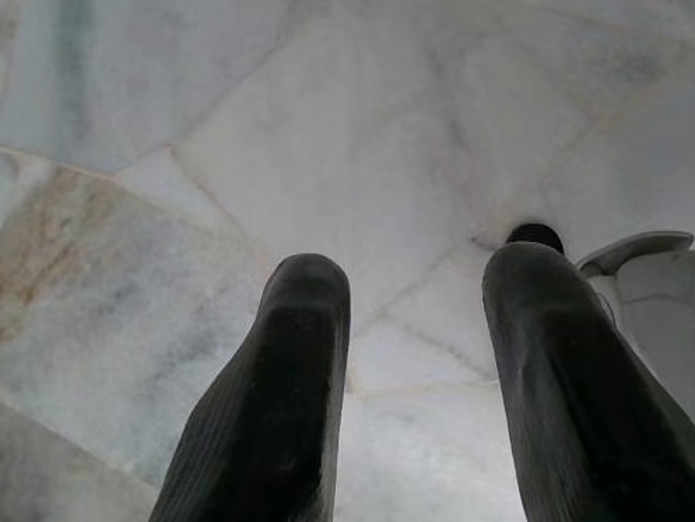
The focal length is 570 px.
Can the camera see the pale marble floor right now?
yes
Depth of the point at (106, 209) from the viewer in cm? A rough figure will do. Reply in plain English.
Around 74cm.
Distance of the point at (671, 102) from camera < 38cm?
no
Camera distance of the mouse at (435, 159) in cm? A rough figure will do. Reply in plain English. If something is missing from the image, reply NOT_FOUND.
NOT_FOUND
